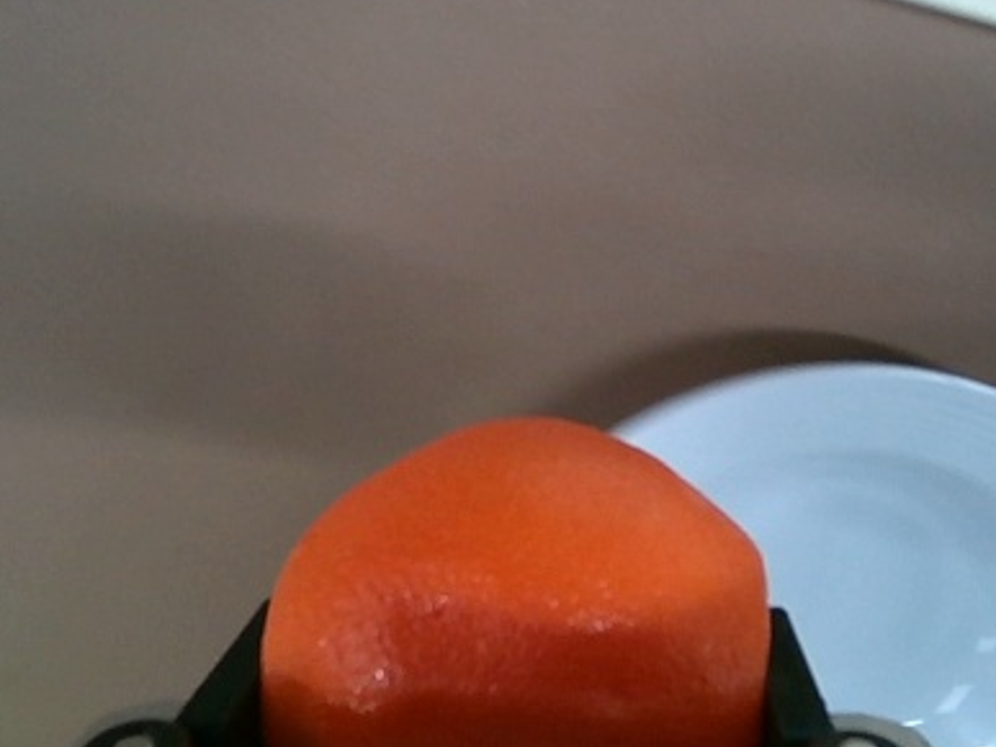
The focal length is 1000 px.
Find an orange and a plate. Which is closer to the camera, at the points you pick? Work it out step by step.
Orange: at (513, 665), depth ≈ 12.1 cm
Plate: at (966, 562), depth ≈ 32.9 cm
Compare the depths: 12.1 < 32.9
Closer to the camera: orange
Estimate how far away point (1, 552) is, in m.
0.33
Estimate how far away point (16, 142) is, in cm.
27.9
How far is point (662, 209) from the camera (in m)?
0.29
